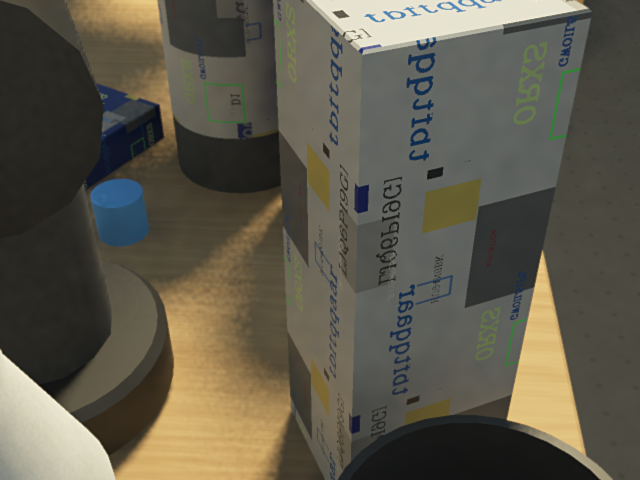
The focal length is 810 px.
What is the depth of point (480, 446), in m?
0.251
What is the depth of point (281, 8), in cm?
24.9
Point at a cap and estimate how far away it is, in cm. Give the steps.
Position in the image: (120, 212)
Opposite edges: (113, 180), (126, 245)
Size in the image = sqrt((126 - 113)**2 + (245 - 180)**2) = 66 px
Real size ~ 3.9 cm
Depth = focal length * real size / size in the image = 810 * 3.9 / 66 = 47.9 cm
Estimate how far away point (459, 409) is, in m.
0.307
